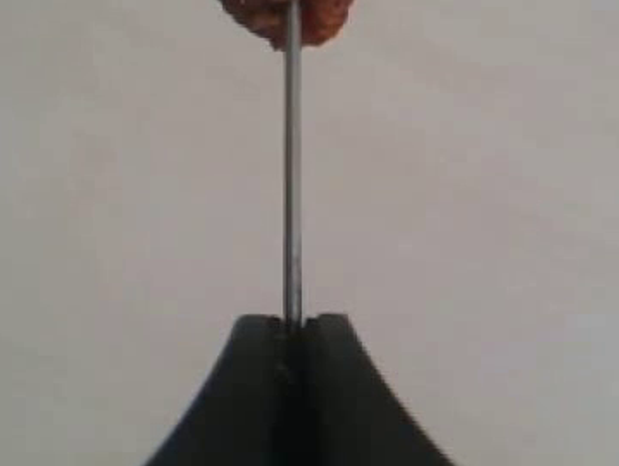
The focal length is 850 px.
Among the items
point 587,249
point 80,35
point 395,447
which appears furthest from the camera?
point 587,249

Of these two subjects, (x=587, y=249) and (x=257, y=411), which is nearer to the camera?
(x=257, y=411)

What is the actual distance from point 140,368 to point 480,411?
100mm

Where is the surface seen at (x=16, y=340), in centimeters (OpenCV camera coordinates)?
(-8.4, 3.1, 24.8)

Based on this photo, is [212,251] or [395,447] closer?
[395,447]

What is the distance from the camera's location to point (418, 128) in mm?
240

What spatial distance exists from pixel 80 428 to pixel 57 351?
0.95 inches

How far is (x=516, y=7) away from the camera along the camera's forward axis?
0.767ft

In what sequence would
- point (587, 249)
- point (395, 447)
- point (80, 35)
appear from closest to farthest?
point (395, 447), point (80, 35), point (587, 249)

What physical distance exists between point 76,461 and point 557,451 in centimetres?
14.2

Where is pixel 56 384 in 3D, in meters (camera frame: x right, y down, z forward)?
(-0.074, 0.043, 0.252)

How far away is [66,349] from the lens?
0.25m

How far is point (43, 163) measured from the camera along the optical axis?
23.7cm

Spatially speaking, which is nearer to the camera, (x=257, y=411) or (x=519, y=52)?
(x=257, y=411)

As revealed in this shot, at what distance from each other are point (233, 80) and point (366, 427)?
16.0cm

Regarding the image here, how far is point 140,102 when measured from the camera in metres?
0.23

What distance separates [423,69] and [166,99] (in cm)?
7.3

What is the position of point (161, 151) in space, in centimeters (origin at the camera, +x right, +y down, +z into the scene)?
(-4.2, -2.3, 23.8)

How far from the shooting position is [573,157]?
9.63 inches

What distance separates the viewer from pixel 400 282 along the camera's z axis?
0.25 meters

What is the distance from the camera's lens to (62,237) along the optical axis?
9.53 inches

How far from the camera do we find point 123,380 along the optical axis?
25.3 cm

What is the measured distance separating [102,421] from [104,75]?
0.332 feet
